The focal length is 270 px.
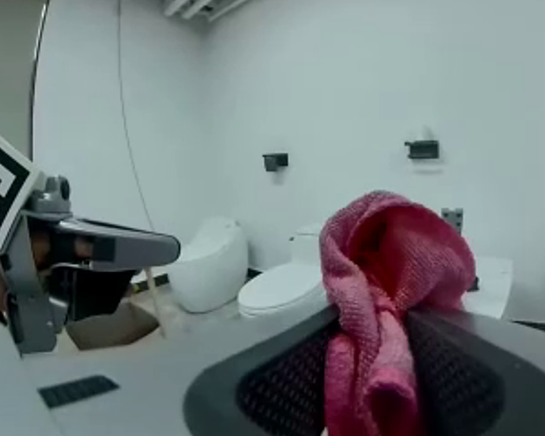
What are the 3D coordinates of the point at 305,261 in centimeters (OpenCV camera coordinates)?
(18.4, 25.8, 164.8)

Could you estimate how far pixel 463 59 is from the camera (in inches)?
39.47

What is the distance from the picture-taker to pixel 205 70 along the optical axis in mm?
2847

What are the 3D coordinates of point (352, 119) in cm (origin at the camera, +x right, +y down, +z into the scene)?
(47.0, -61.1, 159.1)

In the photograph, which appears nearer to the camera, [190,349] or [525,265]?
[190,349]

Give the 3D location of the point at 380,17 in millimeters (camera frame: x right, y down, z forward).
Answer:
(559, -1208, 1303)

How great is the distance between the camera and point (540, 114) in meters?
0.787

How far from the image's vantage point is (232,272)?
226.7cm

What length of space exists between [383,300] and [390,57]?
165.2cm

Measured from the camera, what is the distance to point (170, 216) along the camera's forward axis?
287.1 centimetres

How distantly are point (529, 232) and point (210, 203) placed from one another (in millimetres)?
2842

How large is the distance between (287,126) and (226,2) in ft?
5.338

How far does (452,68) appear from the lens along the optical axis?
1059mm

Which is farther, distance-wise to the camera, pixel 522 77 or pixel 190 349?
pixel 522 77

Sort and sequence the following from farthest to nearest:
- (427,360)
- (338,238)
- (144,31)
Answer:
(144,31)
(338,238)
(427,360)

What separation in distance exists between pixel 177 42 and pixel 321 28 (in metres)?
1.721

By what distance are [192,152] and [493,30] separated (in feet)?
9.217

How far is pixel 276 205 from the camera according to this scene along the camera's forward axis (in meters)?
2.283

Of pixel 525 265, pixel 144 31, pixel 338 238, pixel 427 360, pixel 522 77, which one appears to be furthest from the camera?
pixel 144 31

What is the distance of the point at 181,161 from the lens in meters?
2.883

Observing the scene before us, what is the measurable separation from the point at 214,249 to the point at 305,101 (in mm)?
1264

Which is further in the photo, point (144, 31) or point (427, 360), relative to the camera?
point (144, 31)

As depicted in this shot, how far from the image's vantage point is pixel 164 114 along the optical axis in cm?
270.4
